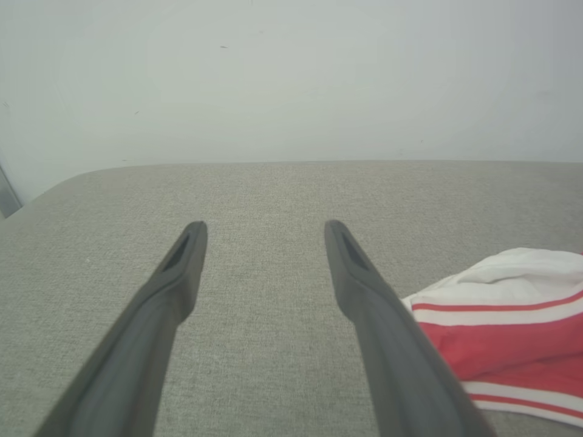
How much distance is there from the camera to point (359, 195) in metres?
0.371

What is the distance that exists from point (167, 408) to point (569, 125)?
885 millimetres

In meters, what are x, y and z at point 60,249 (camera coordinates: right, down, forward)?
(-0.246, 0.033, 0.298)

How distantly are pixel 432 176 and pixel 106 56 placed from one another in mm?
647

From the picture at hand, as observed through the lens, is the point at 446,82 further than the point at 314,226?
Yes

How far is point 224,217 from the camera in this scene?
333 millimetres

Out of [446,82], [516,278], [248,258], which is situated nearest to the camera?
[516,278]

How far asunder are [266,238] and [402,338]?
24.0 centimetres

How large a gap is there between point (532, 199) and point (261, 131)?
0.491 meters

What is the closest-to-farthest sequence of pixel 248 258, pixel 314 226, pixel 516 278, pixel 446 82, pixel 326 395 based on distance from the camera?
pixel 326 395
pixel 516 278
pixel 248 258
pixel 314 226
pixel 446 82

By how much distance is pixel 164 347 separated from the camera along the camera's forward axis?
0.223 ft

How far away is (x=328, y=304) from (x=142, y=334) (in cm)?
18.9

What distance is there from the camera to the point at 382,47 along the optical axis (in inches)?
22.14

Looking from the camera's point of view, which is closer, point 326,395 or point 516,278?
point 326,395

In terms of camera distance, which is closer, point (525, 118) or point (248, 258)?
point (248, 258)

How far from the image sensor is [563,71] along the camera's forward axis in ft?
1.918

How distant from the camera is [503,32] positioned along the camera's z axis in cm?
54.8

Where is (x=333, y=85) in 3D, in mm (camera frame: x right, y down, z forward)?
(83, -271, 600)

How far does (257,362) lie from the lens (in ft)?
0.661

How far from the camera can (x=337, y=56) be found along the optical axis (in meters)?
0.571

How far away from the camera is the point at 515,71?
586mm

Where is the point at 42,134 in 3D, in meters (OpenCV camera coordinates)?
(-0.592, -0.200, 0.654)

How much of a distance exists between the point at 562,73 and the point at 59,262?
898mm
